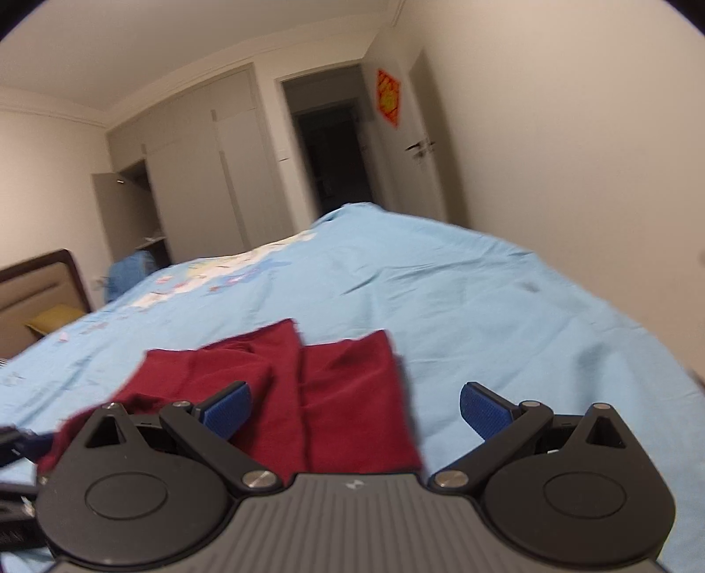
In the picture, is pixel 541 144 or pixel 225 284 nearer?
pixel 225 284

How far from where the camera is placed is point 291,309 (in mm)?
500

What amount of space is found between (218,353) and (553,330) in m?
0.310

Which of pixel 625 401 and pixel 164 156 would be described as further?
pixel 164 156

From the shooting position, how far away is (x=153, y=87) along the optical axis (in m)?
2.396

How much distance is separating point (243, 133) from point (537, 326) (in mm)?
3215

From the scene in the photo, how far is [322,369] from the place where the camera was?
0.891ft

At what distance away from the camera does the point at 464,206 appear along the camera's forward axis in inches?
99.40

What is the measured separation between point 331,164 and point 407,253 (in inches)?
164.92

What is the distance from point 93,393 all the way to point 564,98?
6.003 ft

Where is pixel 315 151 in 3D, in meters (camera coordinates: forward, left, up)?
(4.174, 0.590, 2.157)

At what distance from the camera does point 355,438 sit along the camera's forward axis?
197mm

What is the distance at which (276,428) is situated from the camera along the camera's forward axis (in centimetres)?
22.2

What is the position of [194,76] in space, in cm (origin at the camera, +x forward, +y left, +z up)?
(242.6, 168.4, 237.0)

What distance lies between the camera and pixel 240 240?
9.792 ft

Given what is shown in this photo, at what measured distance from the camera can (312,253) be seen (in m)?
0.889

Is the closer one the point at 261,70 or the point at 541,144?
the point at 541,144
